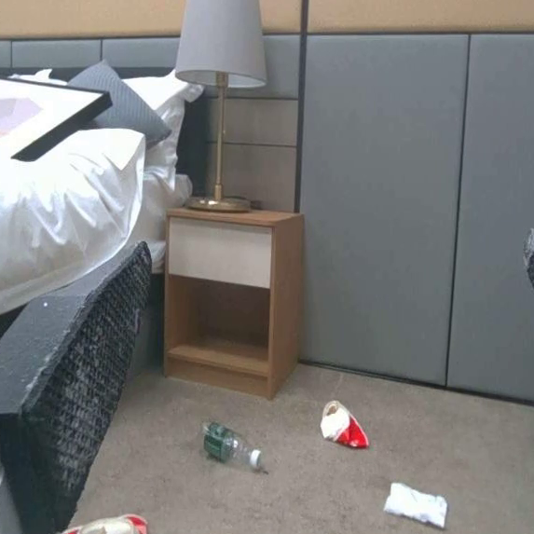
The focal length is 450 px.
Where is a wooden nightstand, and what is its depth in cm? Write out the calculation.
Position in the image: (232, 264)
Opposite edges: (165, 302), (301, 305)
Span in the image = √((301 - 165)² + (305 - 302)²) = 136 px
Actual span ≈ 44.5 cm
Distance = focal length × actual span / span in the image = 450 × 44.5 / 136 = 147.2 cm
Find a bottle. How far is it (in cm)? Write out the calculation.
Position in the image: (223, 444)
Opposite edges: (203, 433), (262, 466)
Span in the image = √((262 - 203)² + (466 - 433)²) = 68 px
Actual span ≈ 15.9 cm
Distance = focal length × actual span / span in the image = 450 × 15.9 / 68 = 105.2 cm
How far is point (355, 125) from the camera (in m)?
1.537
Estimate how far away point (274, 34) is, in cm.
162.0
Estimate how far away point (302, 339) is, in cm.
163.5
